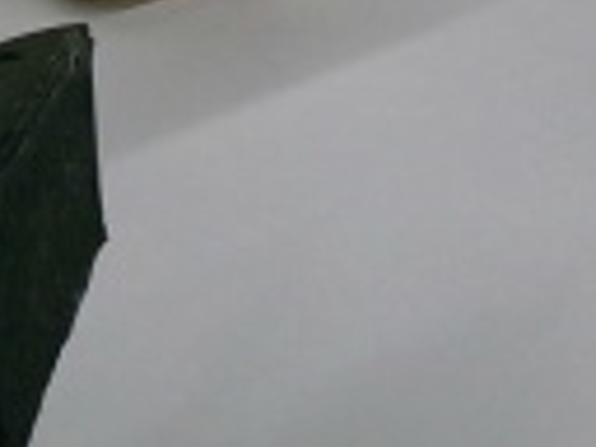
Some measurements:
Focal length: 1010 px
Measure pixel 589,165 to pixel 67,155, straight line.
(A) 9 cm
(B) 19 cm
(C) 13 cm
(B)
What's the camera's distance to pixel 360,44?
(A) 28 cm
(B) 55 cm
(A)
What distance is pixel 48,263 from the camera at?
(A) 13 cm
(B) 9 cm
(B)
